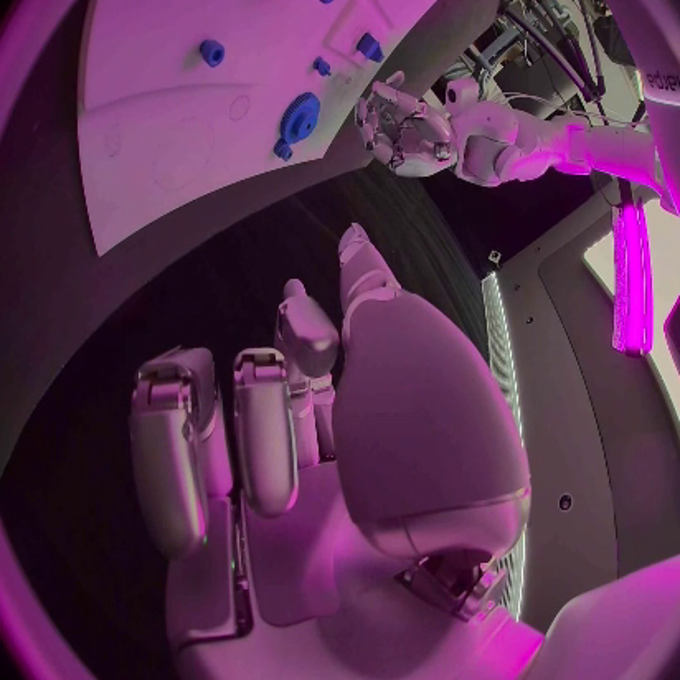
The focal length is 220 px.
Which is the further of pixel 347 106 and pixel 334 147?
pixel 334 147

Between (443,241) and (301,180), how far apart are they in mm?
2076

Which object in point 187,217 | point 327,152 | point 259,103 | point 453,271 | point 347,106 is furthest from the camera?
point 453,271

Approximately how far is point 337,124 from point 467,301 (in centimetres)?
220.3

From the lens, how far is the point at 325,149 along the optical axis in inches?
14.59

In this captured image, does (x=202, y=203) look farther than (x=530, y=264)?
No

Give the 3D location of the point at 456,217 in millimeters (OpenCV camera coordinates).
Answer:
(1552, -1319, 2543)

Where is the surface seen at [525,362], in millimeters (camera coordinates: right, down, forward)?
(1832, 198, 1729)

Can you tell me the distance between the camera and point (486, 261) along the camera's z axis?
273.5 centimetres

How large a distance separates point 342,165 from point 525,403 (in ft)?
6.960

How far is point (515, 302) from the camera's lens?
2.156m

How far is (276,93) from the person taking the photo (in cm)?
17.2

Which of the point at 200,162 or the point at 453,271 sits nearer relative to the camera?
the point at 200,162

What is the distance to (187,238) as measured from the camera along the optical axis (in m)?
0.244

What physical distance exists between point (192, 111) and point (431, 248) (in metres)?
1.911

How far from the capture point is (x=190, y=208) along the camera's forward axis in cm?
21.3

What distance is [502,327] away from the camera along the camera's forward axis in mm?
2167

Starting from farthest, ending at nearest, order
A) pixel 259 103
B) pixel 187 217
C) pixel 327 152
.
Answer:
pixel 327 152
pixel 187 217
pixel 259 103

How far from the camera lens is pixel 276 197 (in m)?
0.398

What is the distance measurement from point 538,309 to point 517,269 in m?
0.750

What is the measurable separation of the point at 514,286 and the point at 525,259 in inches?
16.60

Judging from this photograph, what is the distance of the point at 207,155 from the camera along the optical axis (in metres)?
0.170

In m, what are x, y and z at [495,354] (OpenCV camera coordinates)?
(1.716, 0.140, 2.084)
